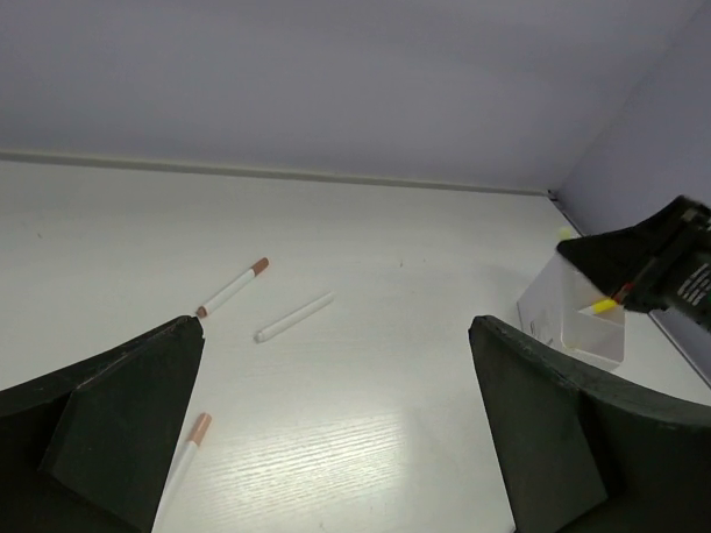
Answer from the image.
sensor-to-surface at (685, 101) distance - 80 cm.
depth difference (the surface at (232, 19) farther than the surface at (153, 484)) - 47 cm.
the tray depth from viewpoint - 58 cm.
